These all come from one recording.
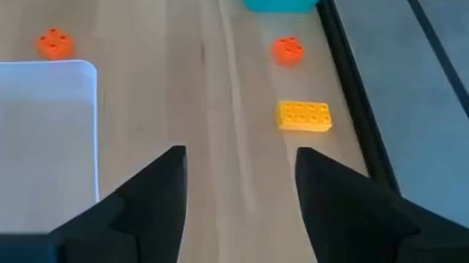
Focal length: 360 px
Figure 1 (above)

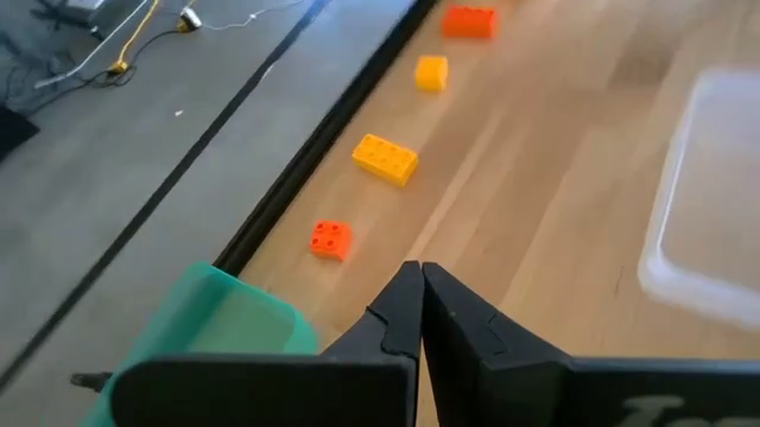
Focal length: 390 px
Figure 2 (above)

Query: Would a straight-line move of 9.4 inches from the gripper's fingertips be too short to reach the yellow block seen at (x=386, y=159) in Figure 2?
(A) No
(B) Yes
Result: B
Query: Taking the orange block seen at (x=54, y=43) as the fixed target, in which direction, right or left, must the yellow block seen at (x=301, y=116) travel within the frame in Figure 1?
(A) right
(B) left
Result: B
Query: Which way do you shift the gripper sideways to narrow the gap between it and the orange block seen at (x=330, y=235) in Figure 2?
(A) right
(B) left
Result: B
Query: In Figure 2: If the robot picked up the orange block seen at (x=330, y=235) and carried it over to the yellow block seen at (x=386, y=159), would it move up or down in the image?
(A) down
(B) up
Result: B
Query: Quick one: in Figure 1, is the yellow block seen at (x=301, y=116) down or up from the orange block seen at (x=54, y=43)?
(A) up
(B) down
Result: B
